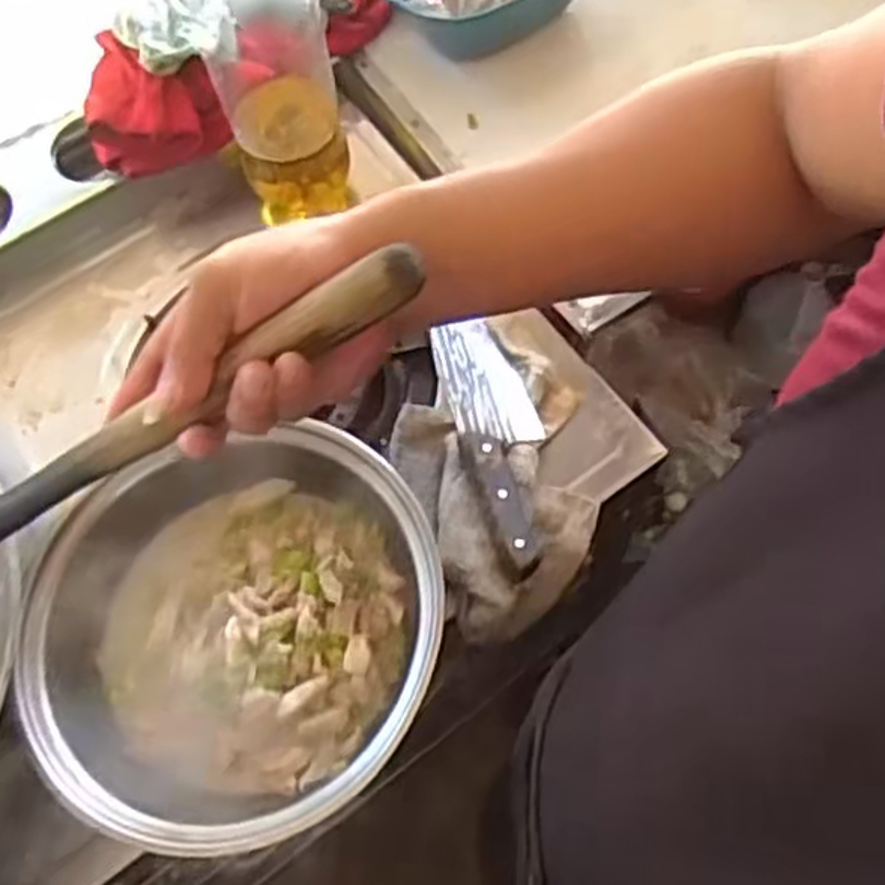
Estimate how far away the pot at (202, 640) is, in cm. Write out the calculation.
Opposite edges: (236, 437), (236, 857)
Physical size: about 28.6 cm
Apparent size = 857 - 437 = 420 px
Focal length: about 970 px
Depth = focal length * physical size / apparent size = 970 * 28.6 / 420 = 66.1 cm
